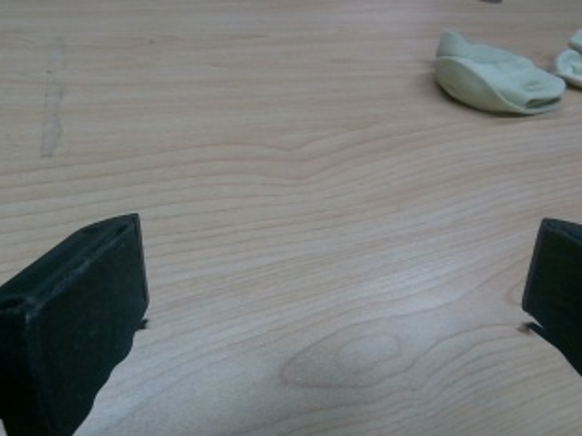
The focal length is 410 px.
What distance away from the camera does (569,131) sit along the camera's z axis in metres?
0.272

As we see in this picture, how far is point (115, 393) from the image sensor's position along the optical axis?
12.2 cm

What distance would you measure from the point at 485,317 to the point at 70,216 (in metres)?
0.174

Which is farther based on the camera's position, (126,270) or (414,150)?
(414,150)

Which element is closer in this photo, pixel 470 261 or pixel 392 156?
pixel 470 261

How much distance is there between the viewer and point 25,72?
25.9 centimetres

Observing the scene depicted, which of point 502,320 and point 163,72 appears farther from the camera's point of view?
point 163,72

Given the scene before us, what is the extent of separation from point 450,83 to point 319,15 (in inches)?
6.88

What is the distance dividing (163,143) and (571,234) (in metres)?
0.189

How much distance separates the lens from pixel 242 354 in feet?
0.442

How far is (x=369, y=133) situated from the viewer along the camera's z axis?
0.244 metres

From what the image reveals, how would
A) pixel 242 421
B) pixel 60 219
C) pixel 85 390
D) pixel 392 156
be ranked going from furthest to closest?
pixel 392 156
pixel 60 219
pixel 242 421
pixel 85 390

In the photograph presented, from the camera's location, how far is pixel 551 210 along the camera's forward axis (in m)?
0.207

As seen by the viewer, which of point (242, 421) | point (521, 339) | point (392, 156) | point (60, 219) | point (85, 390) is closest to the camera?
point (85, 390)

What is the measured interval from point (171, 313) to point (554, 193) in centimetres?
20.6

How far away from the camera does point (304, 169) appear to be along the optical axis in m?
0.212

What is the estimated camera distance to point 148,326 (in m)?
0.139

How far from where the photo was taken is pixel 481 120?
0.883ft

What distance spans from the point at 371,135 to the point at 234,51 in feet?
0.459

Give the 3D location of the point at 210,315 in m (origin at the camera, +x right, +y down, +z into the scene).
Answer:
(-0.028, 0.035, 0.145)

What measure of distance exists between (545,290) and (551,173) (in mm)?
181

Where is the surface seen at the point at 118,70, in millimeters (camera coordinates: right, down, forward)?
(-115, -99, 272)

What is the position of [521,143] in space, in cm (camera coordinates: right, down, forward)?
(14.5, -4.7, 25.3)
